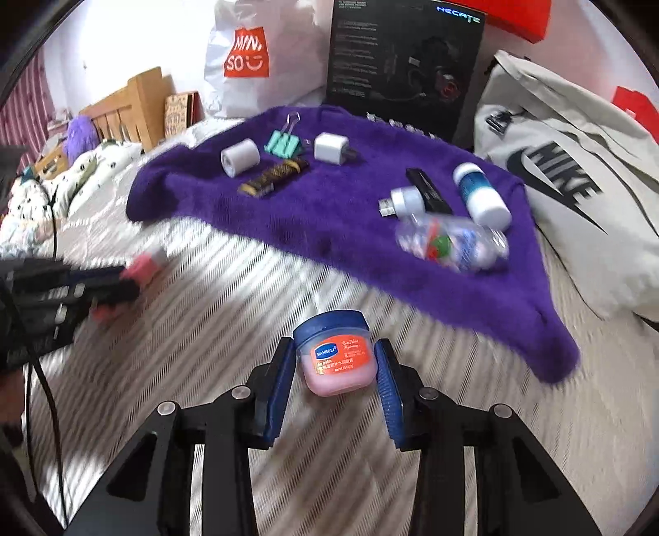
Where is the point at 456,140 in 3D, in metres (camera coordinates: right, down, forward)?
(0.174, -0.201, 0.294)

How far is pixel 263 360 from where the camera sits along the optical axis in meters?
0.13

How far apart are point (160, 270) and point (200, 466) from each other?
140 mm

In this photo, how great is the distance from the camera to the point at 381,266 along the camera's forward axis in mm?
141

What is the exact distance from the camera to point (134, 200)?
165 mm

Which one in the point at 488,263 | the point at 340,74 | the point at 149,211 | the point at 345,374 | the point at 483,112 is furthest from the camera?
the point at 340,74

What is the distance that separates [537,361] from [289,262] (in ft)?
0.60

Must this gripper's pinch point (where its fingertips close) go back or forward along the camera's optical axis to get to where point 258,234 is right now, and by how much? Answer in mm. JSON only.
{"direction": "forward", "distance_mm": 38}

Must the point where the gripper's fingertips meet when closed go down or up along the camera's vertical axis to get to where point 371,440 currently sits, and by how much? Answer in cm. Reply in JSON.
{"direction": "down", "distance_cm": 4.3}

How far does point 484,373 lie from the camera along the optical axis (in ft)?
0.42

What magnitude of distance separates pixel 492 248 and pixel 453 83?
250 mm

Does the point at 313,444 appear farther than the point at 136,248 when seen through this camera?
No

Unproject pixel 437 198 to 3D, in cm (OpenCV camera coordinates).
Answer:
(9.1, -7.2, 20.4)

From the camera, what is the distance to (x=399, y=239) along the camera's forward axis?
168mm

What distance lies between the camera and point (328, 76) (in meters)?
0.29

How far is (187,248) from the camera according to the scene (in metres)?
0.17

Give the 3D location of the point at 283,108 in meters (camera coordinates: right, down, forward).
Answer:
(-0.070, -0.235, 0.285)

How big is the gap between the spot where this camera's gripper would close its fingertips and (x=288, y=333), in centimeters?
3.0

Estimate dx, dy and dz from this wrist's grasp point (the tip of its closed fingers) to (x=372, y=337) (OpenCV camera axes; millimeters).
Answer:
(21, -4, 13)

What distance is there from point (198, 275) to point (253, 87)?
1.018ft

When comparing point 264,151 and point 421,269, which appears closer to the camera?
point 421,269

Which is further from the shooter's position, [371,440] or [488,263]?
[488,263]

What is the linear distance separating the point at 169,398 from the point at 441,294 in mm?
164

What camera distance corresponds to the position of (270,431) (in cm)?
6.6

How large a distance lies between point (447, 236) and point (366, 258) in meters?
0.05

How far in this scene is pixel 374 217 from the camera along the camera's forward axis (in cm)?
19.6

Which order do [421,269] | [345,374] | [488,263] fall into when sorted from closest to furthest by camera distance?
[345,374] → [421,269] → [488,263]
